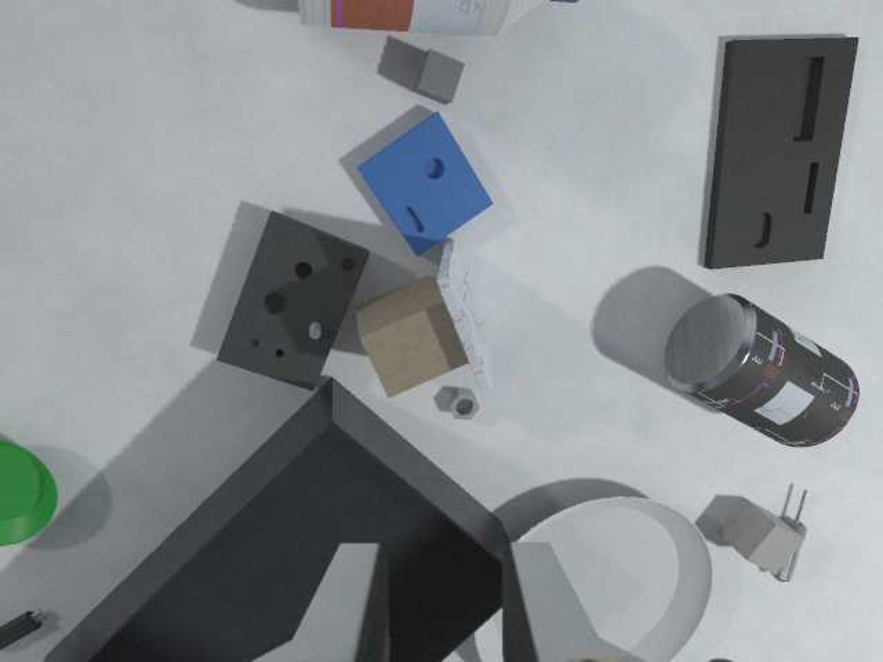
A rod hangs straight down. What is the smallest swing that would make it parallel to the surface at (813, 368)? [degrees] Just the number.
60
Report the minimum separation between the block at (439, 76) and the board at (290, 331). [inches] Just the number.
4
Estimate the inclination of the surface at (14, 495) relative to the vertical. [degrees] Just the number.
90
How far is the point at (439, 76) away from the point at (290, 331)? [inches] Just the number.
7
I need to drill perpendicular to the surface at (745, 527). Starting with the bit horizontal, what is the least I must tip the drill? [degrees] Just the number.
0
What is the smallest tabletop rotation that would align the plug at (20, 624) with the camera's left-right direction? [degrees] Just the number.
28
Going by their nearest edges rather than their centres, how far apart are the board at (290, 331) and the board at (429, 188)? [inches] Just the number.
1
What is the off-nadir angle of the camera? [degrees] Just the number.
20
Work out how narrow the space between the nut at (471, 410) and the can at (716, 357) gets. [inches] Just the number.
5
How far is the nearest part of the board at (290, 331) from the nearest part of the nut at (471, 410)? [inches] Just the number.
4
